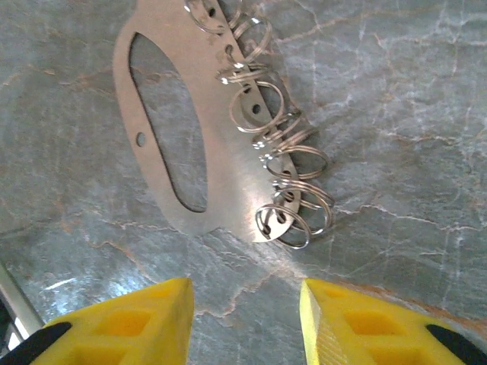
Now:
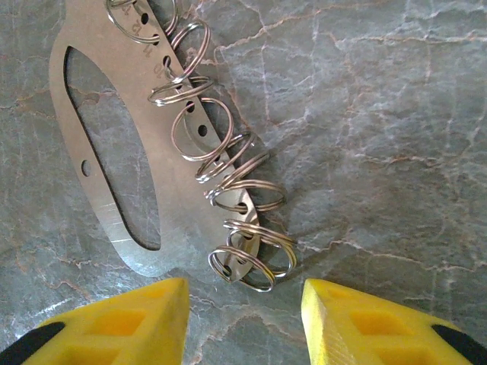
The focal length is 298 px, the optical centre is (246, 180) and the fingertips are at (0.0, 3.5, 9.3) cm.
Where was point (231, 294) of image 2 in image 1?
[267, 251]
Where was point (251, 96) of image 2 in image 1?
[301, 82]
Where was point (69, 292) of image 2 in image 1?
[111, 251]
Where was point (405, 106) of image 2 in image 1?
[433, 95]
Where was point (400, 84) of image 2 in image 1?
[430, 77]
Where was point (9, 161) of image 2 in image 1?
[64, 132]
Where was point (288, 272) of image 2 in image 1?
[322, 231]
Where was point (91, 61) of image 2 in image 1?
[156, 46]
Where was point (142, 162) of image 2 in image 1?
[195, 135]
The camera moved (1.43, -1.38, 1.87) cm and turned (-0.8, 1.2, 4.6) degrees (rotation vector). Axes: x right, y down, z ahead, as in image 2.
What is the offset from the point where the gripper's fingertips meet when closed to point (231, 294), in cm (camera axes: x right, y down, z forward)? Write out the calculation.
Match in image 1: (267, 251)
Lens distortion: small
Without the rotation = (267, 251) rotated by (0.8, -1.2, -4.6) degrees = (266, 245)
Parallax in y = 245 - 294 = -49 px
Pixels from centre = 245 - 180 = 65 px
Depth = (focal length * move down - pixels from centre * move ahead) / parallax = (298 * (-1.38) - 65 * 1.87) / (-49) = (-411.24 - 121.55) / (-49) = -532.79 / (-49) = 10.9 cm
Right of the camera = (x - centre x) * depth / focal length = (231 - 246) * 10.9 / 298 = -0.5 cm
Down from the camera = (y - centre y) * depth / focal length = (294 - 180) * 10.9 / 298 = 4.2 cm
From the fingertips = (right, down, depth) - fingertips = (-0.5, 4.2, 10.9) - (0.0, 3.5, 9.3) = (-0.5, 0.7, 1.6) cm
If I closed now, would that point be between the fingertips? maybe
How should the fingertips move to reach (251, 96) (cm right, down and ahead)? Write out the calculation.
Match in image 1: (301, 82)
Lens distortion: small
Without the rotation = (301, 82) rotated by (0.8, -1.2, -4.6) degrees = (287, 74)
Parallax in x = 287 - 251 = 36 px
Pixels from centre = 287 - 246 = 41 px
Depth = (focal length * move right - pixels from centre * move ahead) / parallax = (298 * 1.43 - 41 * 1.87) / 36 = (426.14 - 76.67) / 36 = 349.47 / 36 = 9.7 cm
Right of the camera = (x - centre x) * depth / focal length = (251 - 246) * 9.7 / 298 = 0.2 cm
Down from the camera = (y - centre y) * depth / focal length = (96 - 180) * 9.7 / 298 = -2.7 cm
From the fingertips = (right, down, depth) - fingertips = (0.2, -2.7, 9.7) - (0.0, 3.5, 9.3) = (0.2, -6.2, 0.4) cm
If I closed now, would that point be between the fingertips? no
